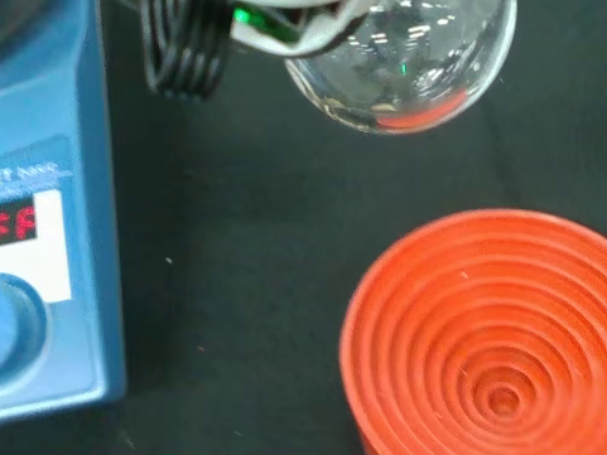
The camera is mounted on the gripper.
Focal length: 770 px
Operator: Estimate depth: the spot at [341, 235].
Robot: About 31.0 cm.
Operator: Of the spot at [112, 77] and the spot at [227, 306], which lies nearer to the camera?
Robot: The spot at [227, 306].
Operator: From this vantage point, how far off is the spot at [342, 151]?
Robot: About 33.5 cm.
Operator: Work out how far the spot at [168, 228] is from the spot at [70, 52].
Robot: About 7.9 cm.
